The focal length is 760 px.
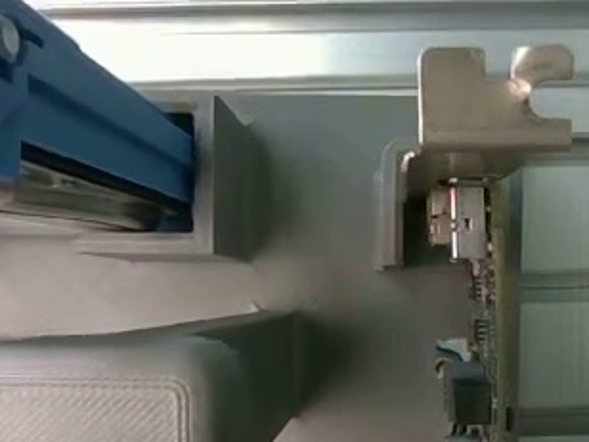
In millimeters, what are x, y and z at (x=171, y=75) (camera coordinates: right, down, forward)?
(-35, -41, 234)

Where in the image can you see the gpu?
[490, 328]

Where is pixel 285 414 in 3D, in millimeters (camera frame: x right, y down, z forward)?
(-2, 50, 194)

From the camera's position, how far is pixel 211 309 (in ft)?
0.724

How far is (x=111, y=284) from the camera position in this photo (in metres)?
0.225

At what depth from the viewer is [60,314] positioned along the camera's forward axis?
0.225 metres

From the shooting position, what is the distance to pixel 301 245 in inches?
8.61

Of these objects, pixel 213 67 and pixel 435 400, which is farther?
pixel 213 67

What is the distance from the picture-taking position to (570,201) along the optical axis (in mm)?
213

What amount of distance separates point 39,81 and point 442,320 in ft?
0.443

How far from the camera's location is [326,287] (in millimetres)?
217

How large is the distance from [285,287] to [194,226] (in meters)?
0.044

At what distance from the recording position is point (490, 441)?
5.55 inches

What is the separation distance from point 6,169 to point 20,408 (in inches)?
1.43

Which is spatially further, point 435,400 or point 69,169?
point 435,400

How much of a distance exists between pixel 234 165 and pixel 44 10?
3.31 inches

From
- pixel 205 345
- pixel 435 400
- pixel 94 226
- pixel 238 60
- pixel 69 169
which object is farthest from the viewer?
pixel 238 60

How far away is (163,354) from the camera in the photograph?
0.081m
